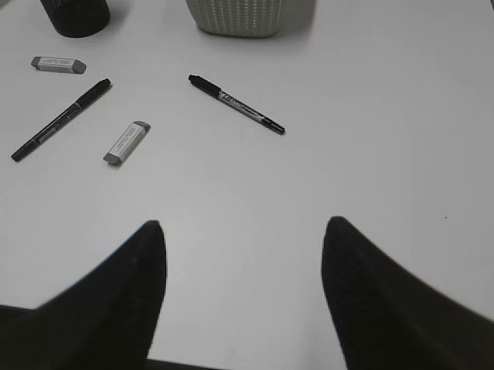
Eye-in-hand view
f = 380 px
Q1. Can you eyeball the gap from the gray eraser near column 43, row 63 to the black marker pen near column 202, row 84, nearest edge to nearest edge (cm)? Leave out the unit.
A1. 13.3

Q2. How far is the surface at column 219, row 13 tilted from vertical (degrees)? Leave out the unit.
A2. 8

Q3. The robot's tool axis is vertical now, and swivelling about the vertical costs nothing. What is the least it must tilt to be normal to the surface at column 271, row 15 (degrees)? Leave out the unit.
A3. 82

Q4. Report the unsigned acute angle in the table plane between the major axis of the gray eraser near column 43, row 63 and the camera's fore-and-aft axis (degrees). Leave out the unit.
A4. 81

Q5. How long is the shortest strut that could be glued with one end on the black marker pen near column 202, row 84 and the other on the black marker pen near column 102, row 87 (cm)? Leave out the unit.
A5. 9.3

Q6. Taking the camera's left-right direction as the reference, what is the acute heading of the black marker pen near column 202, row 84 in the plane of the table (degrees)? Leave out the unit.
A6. 39

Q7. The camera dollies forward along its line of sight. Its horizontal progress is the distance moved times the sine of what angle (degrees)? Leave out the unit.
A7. 29

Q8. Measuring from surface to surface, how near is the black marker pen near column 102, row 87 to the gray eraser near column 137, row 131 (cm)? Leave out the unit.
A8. 6.5

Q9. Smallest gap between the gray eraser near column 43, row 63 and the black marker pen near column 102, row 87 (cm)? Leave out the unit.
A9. 3.9

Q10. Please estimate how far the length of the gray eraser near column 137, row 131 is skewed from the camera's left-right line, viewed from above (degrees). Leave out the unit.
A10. 63

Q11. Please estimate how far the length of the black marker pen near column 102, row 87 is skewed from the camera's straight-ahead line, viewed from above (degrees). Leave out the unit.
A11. 37

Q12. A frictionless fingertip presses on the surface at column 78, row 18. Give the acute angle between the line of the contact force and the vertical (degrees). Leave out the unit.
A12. 81

